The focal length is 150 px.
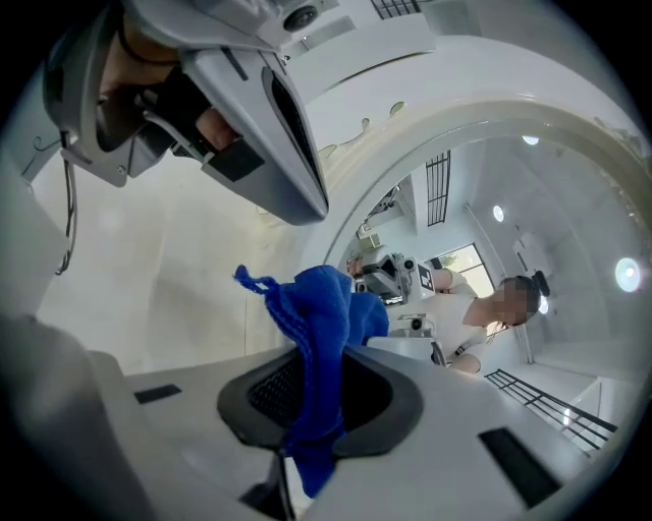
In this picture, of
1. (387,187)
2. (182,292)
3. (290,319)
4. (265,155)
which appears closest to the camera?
(265,155)

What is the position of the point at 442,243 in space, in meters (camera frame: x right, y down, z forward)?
(4.572, -0.827, 5.181)

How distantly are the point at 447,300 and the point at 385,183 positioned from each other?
1.854 feet

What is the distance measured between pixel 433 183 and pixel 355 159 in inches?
214.17

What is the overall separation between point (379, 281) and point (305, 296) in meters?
0.190

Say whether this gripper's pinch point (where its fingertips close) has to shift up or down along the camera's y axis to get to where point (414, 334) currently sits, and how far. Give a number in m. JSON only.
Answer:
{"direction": "down", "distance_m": 0.053}

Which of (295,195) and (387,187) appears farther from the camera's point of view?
(387,187)

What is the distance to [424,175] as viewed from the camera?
3610mm

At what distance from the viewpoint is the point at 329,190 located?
0.164 m

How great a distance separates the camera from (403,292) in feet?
0.882

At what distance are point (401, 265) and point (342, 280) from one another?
8.43 inches

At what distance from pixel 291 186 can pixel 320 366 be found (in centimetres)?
9.4

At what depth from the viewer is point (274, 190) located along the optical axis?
0.210 ft

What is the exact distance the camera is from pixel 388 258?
0.263 meters

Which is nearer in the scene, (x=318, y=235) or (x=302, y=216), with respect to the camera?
(x=302, y=216)

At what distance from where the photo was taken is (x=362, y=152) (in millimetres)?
157

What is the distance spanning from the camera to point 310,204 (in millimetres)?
77

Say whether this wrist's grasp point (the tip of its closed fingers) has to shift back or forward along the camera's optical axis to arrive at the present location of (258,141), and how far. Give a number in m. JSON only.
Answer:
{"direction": "back", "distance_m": 0.066}

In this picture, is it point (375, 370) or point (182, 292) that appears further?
point (182, 292)

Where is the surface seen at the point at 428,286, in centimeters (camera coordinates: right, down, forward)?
(20.5, 4.4, 27.4)

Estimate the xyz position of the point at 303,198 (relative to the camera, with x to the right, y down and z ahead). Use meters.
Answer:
(-0.011, -0.033, 0.073)

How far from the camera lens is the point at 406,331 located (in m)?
0.215

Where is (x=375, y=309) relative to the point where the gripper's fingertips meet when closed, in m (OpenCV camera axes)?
(0.062, -0.002, 0.058)

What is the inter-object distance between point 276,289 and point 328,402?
0.076 meters

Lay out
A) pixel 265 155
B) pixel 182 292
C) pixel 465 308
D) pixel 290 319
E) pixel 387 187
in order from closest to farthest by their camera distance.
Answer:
pixel 265 155 → pixel 290 319 → pixel 182 292 → pixel 387 187 → pixel 465 308

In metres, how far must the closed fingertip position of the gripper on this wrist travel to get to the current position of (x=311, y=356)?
0.024

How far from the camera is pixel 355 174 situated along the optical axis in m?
0.159
